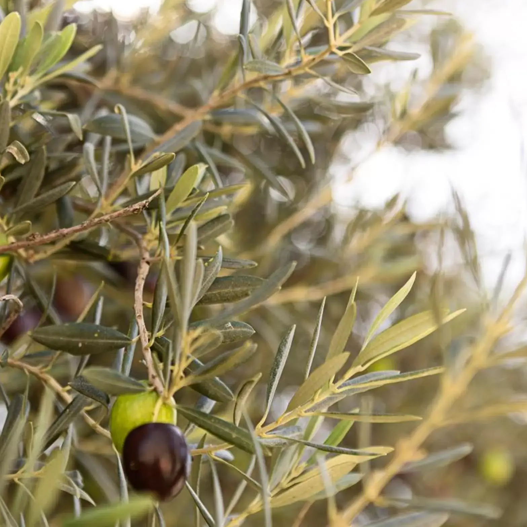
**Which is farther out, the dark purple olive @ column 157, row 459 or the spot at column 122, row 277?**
the spot at column 122, row 277

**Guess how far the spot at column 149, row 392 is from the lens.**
0.25 m

